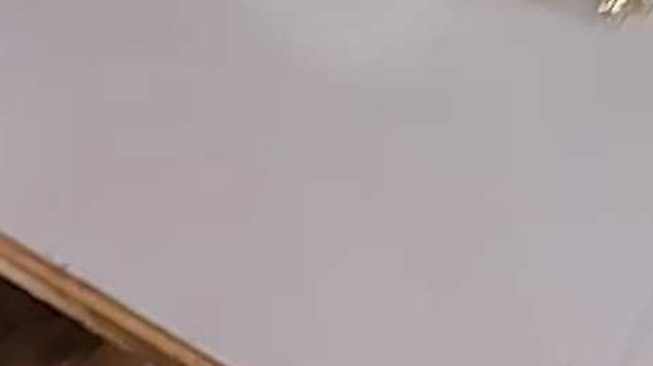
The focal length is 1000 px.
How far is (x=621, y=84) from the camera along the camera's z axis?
807 mm

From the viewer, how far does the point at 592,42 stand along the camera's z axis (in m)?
0.815

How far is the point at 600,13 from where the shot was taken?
812mm

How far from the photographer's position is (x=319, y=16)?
0.879 meters

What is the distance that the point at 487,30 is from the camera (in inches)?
33.37
